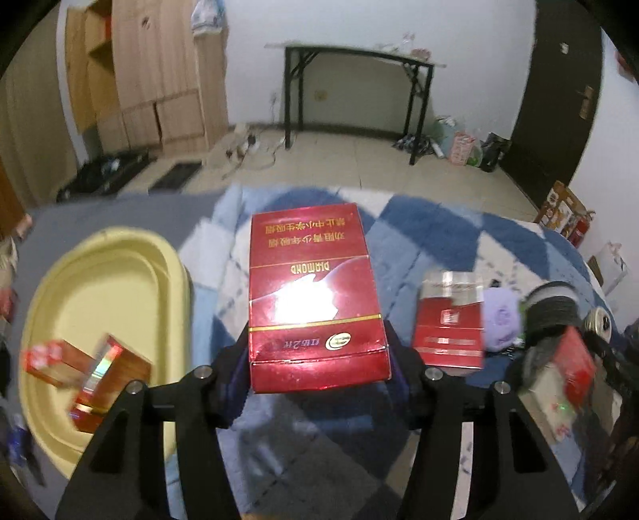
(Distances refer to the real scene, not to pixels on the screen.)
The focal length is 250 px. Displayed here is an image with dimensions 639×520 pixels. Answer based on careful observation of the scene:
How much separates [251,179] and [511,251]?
1.270 m

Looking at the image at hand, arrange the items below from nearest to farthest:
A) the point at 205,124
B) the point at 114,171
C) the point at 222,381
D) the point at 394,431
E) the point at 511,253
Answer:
the point at 222,381 < the point at 394,431 < the point at 511,253 < the point at 114,171 < the point at 205,124

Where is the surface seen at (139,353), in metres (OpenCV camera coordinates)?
(-0.169, 0.088, 0.178)

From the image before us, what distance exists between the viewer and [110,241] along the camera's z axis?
22.1 centimetres

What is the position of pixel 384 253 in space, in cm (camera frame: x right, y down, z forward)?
(7.3, -0.8, 25.7)

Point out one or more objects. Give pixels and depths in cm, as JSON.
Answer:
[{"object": "large red DIAMOND box", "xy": [312, 296], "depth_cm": 10.4}, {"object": "smaller red box", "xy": [449, 324], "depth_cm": 17.1}, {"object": "yellow oval tray", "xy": [108, 288], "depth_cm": 21.8}, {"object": "blue checked blanket", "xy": [407, 224], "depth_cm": 28.5}]

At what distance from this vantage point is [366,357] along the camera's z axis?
91 mm

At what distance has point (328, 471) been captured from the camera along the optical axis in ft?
0.437

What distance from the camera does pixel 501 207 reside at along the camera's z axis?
1.276m

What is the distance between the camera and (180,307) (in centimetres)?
18.0

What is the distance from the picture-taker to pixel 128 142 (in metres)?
1.309

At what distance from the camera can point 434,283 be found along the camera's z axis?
20.1cm

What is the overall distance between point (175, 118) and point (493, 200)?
225.0cm

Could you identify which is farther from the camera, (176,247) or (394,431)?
(176,247)

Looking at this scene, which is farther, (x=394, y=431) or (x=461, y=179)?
(x=461, y=179)

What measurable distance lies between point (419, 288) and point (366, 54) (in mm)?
1432

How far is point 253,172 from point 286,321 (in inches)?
54.48

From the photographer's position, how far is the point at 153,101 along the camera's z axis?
44.43 inches
